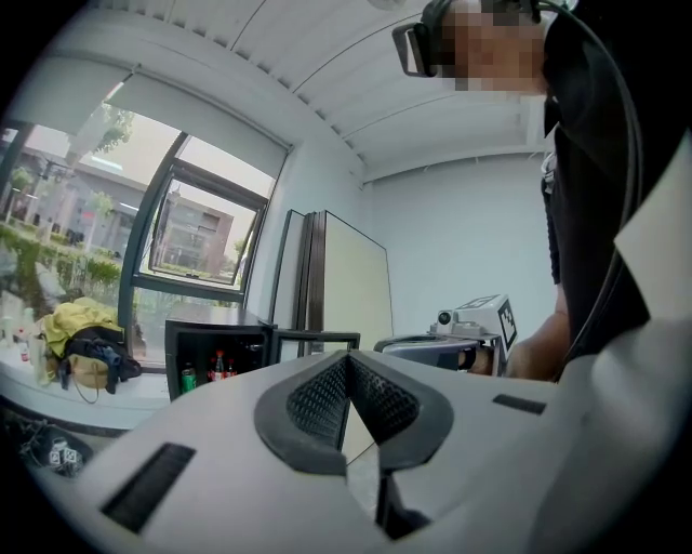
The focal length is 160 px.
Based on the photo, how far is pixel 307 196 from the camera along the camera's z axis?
1363mm

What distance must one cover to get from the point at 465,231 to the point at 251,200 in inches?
76.03

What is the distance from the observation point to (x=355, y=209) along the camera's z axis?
6.073ft

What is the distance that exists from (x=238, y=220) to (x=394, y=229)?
155.3cm

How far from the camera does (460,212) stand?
1318 millimetres

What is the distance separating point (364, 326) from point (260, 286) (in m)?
0.825

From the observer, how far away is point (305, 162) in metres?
1.330

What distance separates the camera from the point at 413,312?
56.48 inches

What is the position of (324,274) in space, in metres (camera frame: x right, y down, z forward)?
(-0.129, -0.002, 0.976)

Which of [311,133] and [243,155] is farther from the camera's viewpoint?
[311,133]

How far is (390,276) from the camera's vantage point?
163.9 centimetres

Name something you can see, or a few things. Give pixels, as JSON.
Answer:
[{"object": "green can", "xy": [186, 378]}]

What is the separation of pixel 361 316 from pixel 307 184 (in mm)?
1239

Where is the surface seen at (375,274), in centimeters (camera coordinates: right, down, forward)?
(26.3, -0.3, 144.3)

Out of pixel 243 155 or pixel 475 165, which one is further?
pixel 475 165

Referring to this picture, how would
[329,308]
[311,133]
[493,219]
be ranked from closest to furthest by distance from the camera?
[329,308] → [493,219] → [311,133]

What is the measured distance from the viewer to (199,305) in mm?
603

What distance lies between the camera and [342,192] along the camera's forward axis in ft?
5.595
